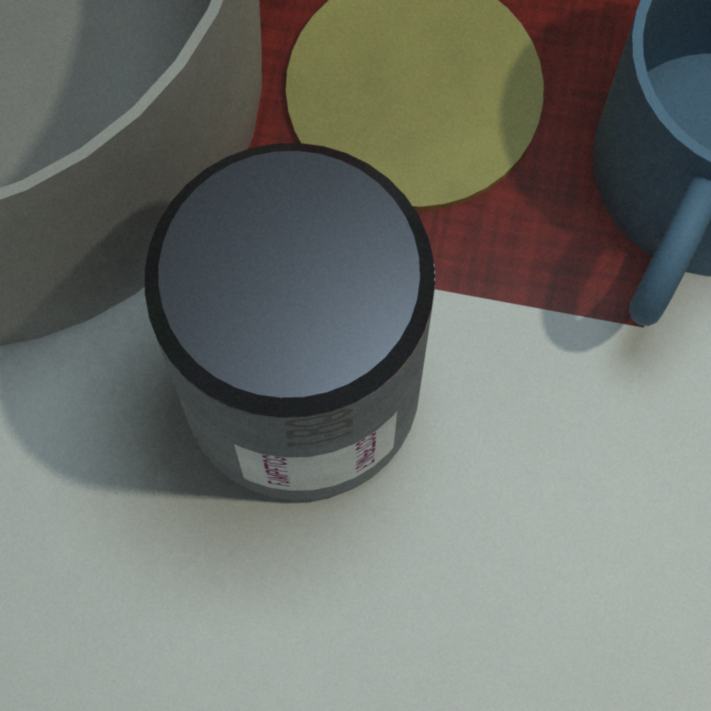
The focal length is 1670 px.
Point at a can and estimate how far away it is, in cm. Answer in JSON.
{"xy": [293, 316], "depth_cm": 41.8}
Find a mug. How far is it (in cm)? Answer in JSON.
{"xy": [657, 148], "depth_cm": 47.9}
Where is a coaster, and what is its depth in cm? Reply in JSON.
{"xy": [419, 92], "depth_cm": 55.2}
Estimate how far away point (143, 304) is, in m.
0.54
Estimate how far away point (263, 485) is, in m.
0.50
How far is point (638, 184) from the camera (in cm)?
50.7
